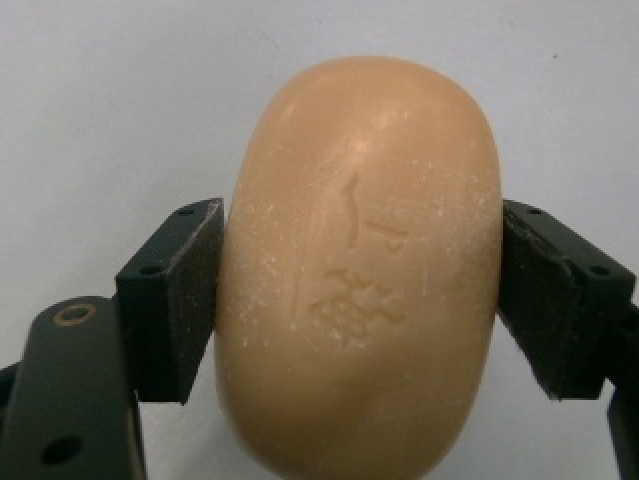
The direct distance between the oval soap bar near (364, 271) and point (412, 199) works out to 0.7 inches.
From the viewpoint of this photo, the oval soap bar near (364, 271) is 3.1 inches away.
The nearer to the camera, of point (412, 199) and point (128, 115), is point (412, 199).
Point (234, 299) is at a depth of 3.4 inches.
